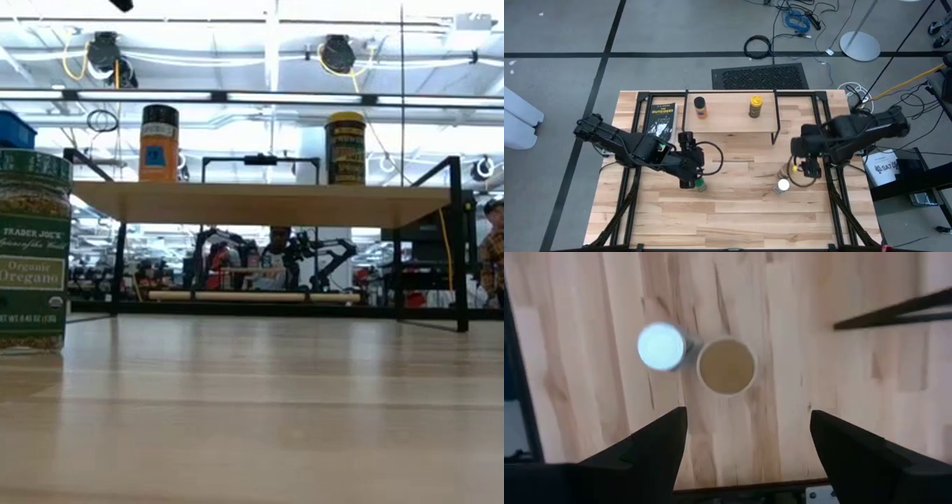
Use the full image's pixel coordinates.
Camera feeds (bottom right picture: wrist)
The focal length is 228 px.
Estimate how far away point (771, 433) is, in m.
0.341
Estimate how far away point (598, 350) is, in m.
0.329
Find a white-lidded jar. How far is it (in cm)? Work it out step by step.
Pixel: (661, 347)
Edges: (661, 322), (661, 370)
Apparent size = 370 − 322 = 48 px
Actual size ≈ 4.6 cm
Depth = focal length × actual size ÷ apparent size = 228 × 4.6 ÷ 48 = 21.8 cm
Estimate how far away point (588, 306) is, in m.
0.320
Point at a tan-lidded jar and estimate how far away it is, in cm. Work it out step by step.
Pixel: (726, 365)
Edges: (696, 366), (757, 366)
Apparent size = 757 − 696 = 61 px
Actual size ≈ 5.7 cm
Depth = focal length × actual size ÷ apparent size = 228 × 5.7 ÷ 61 = 21.3 cm
